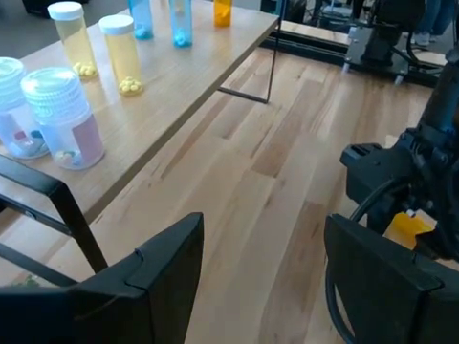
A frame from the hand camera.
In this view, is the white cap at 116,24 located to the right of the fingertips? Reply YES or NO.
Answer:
NO.
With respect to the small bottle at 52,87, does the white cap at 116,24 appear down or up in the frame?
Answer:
Up.
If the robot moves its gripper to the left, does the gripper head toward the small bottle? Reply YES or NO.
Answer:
YES.
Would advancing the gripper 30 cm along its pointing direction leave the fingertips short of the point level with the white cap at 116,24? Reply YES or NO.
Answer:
NO.
